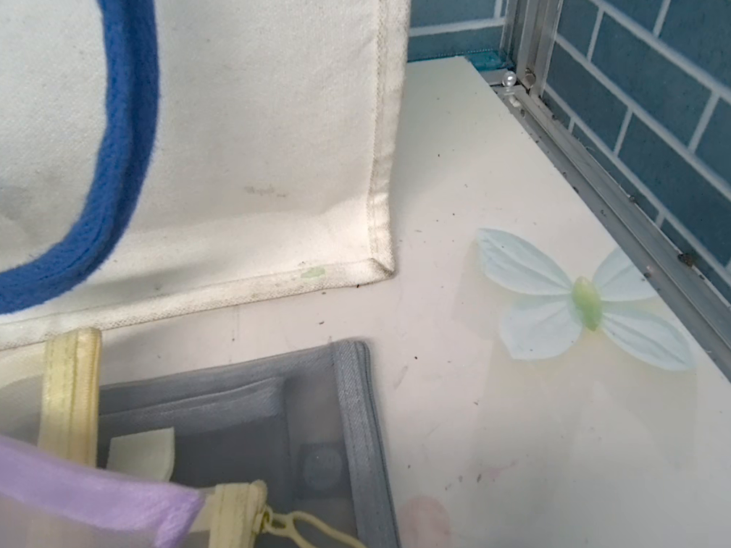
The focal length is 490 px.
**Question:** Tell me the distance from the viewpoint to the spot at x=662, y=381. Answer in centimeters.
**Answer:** Roughly 21.3 cm from the viewpoint.

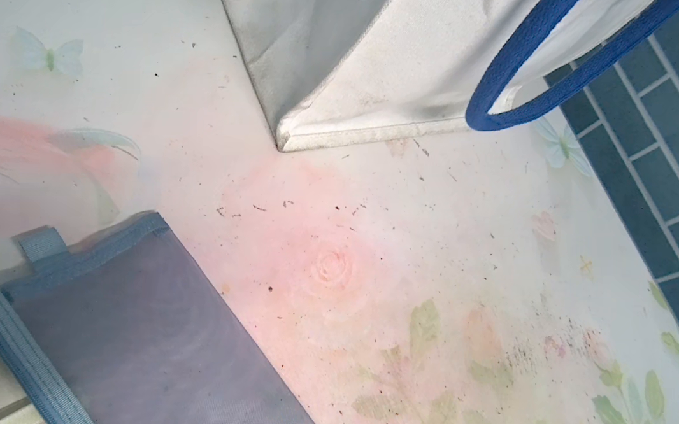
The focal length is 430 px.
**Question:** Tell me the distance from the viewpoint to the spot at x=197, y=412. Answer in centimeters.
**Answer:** Roughly 23.5 cm from the viewpoint.

